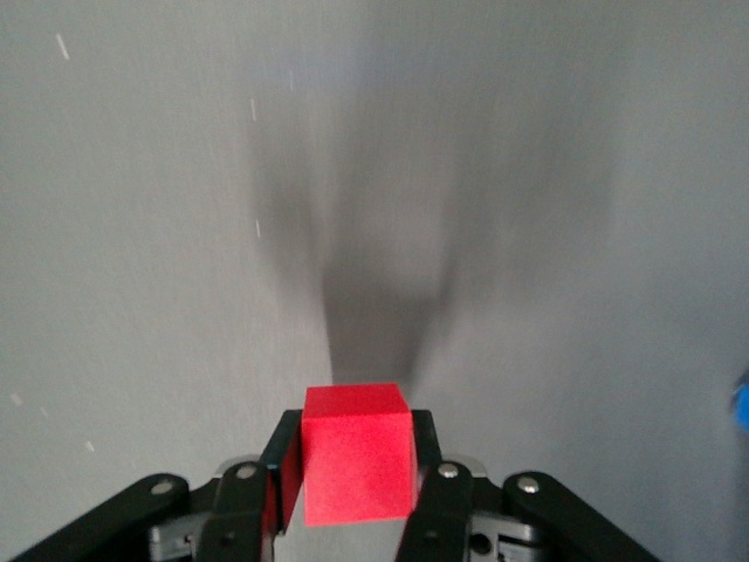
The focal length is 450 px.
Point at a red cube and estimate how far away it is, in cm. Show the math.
Pixel: (357, 426)
Endpoints: (355, 386), (361, 521)
Span in pixels = √((361 − 355)² + (521 − 386)²) = 135 px
Real span ≈ 4.6 cm
Distance = focal length × real span ÷ span in pixels = 450 × 4.6 ÷ 135 = 15.3 cm
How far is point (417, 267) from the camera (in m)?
0.188
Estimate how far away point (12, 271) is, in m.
0.182
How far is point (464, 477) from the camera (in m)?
0.115
